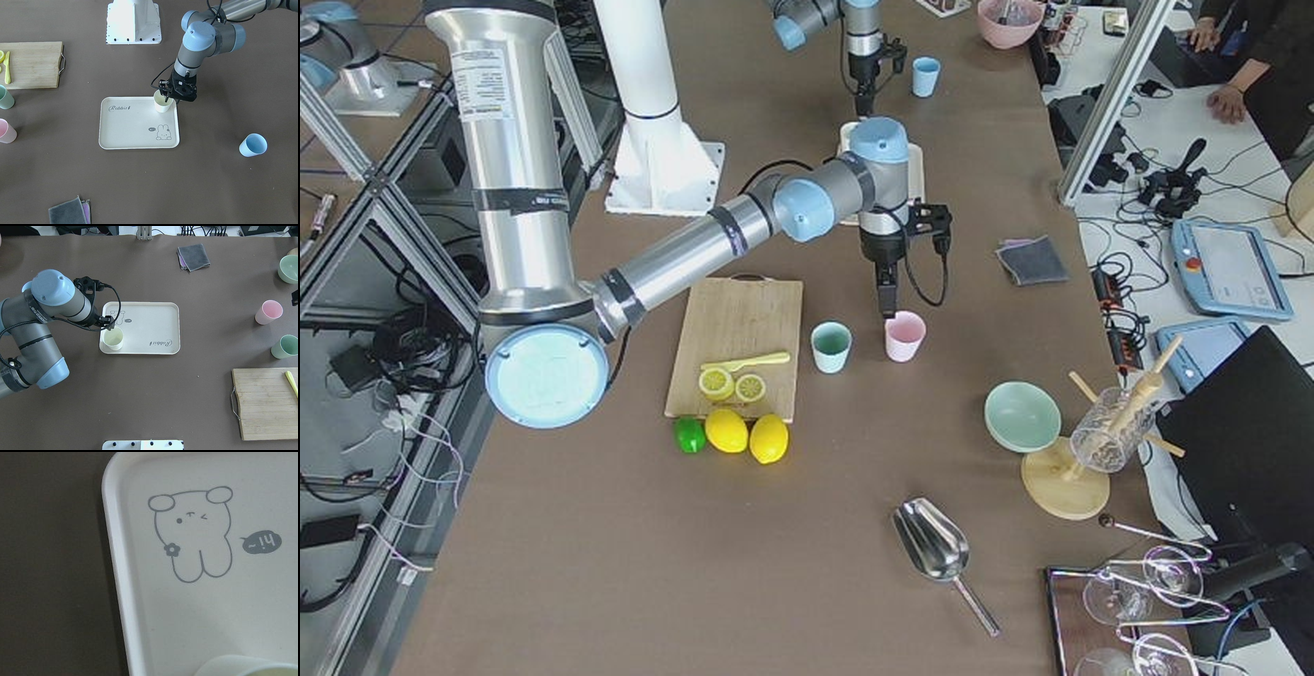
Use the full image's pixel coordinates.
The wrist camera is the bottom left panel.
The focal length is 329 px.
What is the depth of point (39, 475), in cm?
22.1
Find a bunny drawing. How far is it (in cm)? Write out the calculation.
Position in the image: (192, 541)
Edges: (189, 491), (201, 576)
Size in pixels = √((201 - 189)² + (576 - 491)²) = 86 px
Physical size ≈ 6.0 cm
Depth = focal length × physical size / size in pixels = 329 × 6.0 / 86 = 23.0 cm
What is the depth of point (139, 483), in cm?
22.5
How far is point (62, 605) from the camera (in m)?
0.213
